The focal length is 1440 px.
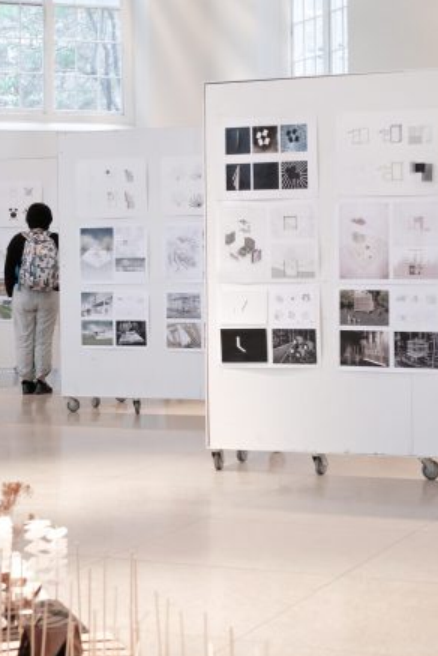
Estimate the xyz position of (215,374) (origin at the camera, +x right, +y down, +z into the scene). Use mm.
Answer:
(-23, 289, 8949)

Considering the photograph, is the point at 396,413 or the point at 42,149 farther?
the point at 42,149

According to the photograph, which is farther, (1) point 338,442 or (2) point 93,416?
(2) point 93,416

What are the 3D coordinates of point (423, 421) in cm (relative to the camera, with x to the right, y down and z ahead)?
(120, 55, 845)

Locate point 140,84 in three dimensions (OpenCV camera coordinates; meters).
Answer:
(-1.31, -4.04, 24.06)

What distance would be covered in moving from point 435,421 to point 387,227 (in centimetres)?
117

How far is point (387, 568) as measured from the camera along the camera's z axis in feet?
20.7

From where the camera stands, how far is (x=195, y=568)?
636cm

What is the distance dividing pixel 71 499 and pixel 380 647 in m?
3.55

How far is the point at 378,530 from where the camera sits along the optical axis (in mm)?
7237

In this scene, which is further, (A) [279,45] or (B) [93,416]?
(A) [279,45]

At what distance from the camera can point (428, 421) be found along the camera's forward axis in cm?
843

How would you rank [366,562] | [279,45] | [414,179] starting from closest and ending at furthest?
[366,562]
[414,179]
[279,45]

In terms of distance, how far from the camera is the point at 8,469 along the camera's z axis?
9.47 m

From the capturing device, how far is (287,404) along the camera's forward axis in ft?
28.8

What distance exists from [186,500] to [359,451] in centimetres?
115

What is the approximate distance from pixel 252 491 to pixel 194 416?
168 inches

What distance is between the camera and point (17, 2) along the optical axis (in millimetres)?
24018

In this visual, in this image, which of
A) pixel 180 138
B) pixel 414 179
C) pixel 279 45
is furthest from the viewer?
pixel 279 45

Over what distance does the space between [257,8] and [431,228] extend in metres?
14.8

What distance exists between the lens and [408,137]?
27.6ft

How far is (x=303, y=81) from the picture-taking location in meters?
8.64

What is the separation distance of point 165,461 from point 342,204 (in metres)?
2.33
